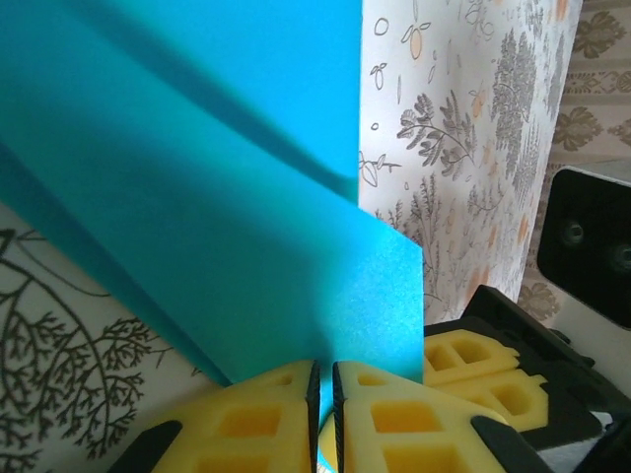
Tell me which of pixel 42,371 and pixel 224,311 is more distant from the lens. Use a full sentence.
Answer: When pixel 42,371 and pixel 224,311 are compared by camera distance, the farther is pixel 224,311.
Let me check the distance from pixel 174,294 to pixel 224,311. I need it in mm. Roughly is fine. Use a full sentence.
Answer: The Euclidean distance from pixel 174,294 to pixel 224,311 measures 12 mm.
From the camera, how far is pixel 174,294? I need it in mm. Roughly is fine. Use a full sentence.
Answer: From where the picture was taken, pixel 174,294 is about 67 mm away.
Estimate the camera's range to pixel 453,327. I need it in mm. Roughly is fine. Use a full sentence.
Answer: Looking through the camera, pixel 453,327 is about 137 mm away.
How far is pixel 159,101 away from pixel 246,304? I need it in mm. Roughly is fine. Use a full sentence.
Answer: distance from pixel 159,101 to pixel 246,304 is roughly 41 mm
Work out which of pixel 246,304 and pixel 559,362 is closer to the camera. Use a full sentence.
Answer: The nearer to the camera, of pixel 246,304 and pixel 559,362, is pixel 246,304.
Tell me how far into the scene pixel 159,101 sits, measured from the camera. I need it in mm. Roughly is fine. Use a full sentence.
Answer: Pixel 159,101 sits 57 mm from the camera.
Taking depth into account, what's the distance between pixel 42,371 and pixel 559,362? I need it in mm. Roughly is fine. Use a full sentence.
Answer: The vector from pixel 42,371 to pixel 559,362 has a length of 138 mm.
